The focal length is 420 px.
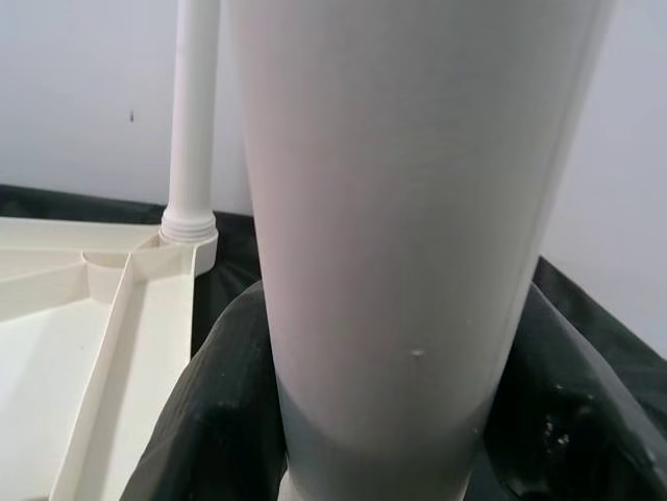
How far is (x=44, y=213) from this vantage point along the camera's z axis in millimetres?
436

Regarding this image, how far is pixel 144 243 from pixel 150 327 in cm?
11.4

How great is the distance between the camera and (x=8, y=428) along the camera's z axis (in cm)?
21.6

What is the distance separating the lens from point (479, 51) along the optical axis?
0.04 metres

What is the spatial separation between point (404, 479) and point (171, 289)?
35.0 centimetres

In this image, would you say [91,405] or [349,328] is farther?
[91,405]

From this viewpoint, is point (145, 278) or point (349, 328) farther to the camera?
point (145, 278)

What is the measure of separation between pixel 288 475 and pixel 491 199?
0.06 m

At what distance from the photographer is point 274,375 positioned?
0.06 meters

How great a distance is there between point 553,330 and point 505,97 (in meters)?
0.04

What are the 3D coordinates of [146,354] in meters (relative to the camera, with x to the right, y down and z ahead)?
(-0.130, 0.076, 0.291)

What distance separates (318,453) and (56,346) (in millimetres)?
278

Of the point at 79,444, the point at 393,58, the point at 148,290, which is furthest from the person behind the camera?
the point at 148,290

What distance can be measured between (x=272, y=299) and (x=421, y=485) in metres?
0.04

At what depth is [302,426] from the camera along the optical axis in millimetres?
62

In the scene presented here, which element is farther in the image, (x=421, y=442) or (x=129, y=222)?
(x=129, y=222)

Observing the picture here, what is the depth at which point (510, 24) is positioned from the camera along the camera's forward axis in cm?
4.2

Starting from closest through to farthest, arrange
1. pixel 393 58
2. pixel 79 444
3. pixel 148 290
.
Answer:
1. pixel 393 58
2. pixel 79 444
3. pixel 148 290

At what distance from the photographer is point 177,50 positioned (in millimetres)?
368

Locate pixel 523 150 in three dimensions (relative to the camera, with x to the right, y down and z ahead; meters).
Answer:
(0.023, -0.011, 0.050)

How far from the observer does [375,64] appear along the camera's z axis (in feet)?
0.14

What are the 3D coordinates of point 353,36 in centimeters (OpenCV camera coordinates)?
(0.2, -2.2, 4.3)

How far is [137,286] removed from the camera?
360 mm
